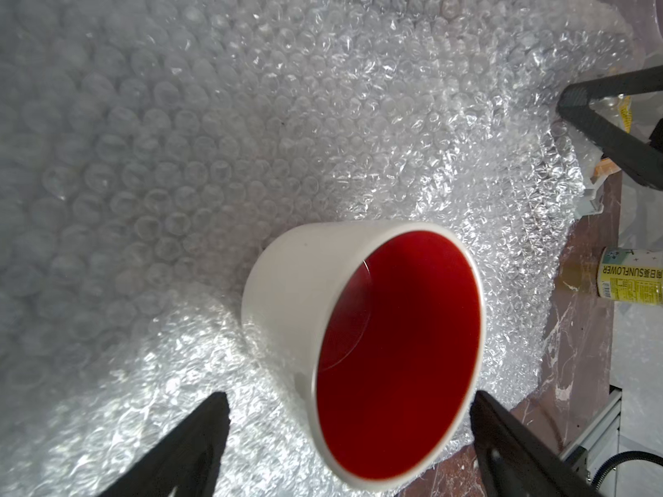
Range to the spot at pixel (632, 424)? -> 52.0 cm
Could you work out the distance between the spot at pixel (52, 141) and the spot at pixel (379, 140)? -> 14.2 cm
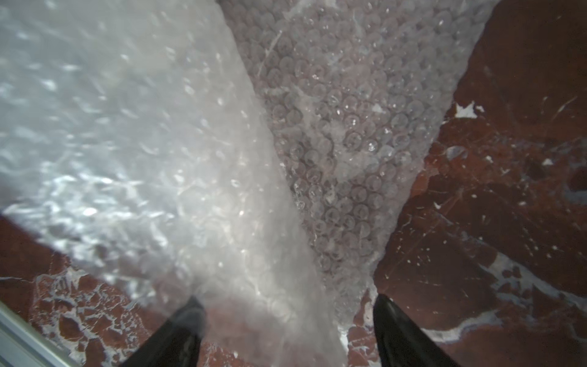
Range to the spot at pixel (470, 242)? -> 12.8 cm
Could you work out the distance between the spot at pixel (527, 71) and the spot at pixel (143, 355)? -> 21.7 cm
